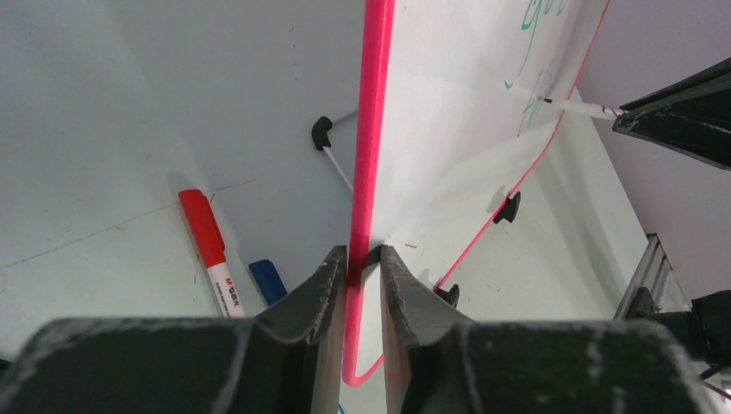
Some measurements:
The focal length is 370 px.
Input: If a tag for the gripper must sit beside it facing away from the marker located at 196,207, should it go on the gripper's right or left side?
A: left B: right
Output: B
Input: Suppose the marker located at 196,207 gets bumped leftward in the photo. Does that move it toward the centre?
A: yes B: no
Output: B
